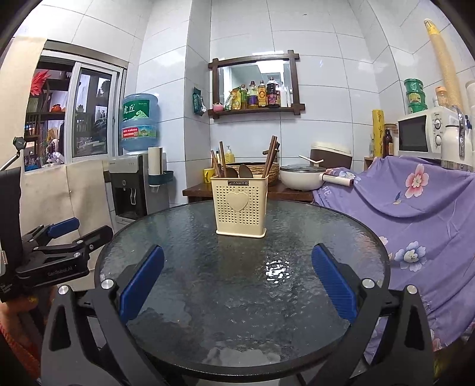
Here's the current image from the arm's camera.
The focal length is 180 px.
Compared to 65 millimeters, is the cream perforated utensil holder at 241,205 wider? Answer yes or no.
Yes.
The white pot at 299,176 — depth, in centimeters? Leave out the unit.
94.6
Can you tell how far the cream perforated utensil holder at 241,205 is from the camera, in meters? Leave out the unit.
0.459
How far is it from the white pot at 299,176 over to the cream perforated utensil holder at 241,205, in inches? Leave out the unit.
23.6
